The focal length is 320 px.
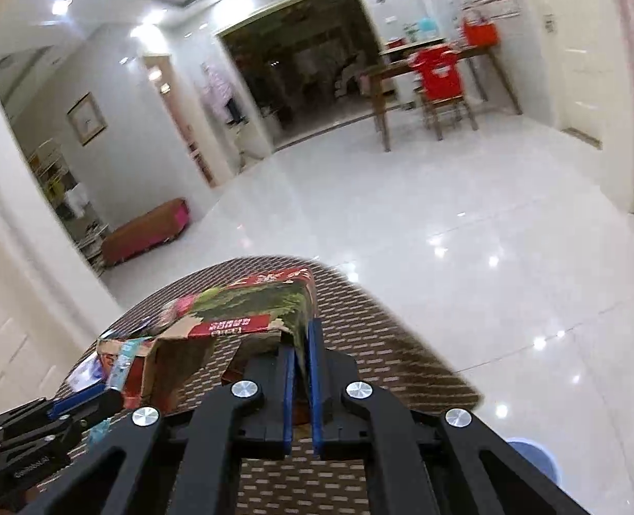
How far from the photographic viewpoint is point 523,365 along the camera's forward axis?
31.80 inches

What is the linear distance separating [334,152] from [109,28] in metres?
2.903

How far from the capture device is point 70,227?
3.161m

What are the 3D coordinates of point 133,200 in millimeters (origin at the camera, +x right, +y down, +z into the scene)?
(-2099, -650, 3187)

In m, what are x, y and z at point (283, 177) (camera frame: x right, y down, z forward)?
(-0.343, -0.834, 3.271)

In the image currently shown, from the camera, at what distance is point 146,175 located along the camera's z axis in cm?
305.9

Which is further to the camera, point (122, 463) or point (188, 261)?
point (188, 261)

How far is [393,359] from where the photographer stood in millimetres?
252

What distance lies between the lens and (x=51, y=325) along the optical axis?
4.572ft

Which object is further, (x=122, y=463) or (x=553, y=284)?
(x=553, y=284)

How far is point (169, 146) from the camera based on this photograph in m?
2.977

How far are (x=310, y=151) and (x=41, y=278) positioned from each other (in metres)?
3.194

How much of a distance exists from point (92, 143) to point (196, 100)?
1504mm

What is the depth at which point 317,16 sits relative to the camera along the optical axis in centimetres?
394.2

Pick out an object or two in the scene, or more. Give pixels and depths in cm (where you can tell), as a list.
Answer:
- brown paper bag [249, 307]: 12.4 cm
- blue round container [539, 458]

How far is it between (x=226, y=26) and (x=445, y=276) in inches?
170.34

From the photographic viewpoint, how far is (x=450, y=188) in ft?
5.980

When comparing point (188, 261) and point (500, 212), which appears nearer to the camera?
point (500, 212)
